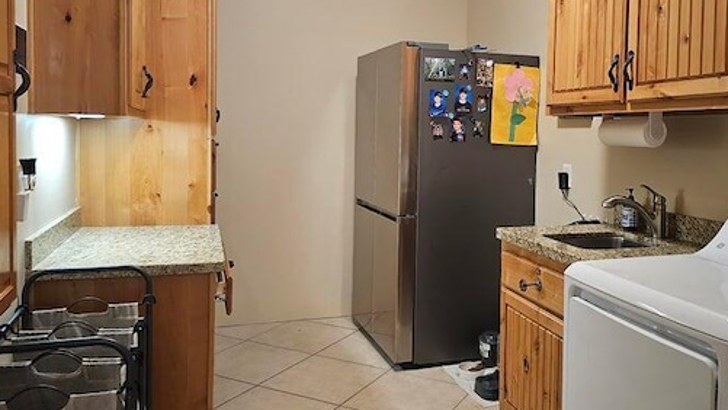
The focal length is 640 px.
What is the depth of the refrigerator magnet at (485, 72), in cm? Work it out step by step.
Edge pixels: (485, 58), (483, 87)
Real span ≈ 15.6 cm
Span in pixels = √((485 − 483)² + (87 − 58)²) = 29 px
Depth = focal length × real span / span in pixels = 640 × 15.6 / 29 = 344.3 cm
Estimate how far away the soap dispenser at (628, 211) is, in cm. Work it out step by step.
Edge pixels: (629, 187), (629, 231)
Real span ≈ 17.8 cm
Span in pixels = 231 − 187 = 44 px
Depth = focal length × real span / span in pixels = 640 × 17.8 / 44 = 258.9 cm
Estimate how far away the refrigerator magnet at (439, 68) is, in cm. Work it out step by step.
Edge pixels: (424, 68), (454, 68)
Real span ≈ 16.0 cm
Span in pixels = 454 − 424 = 30 px
Depth = focal length × real span / span in pixels = 640 × 16.0 / 30 = 341.3 cm
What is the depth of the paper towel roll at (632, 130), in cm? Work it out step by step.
Edge pixels: (597, 130), (667, 130)
Real span ≈ 26.0 cm
Span in pixels = 667 − 597 = 70 px
Depth = focal length × real span / span in pixels = 640 × 26.0 / 70 = 237.7 cm
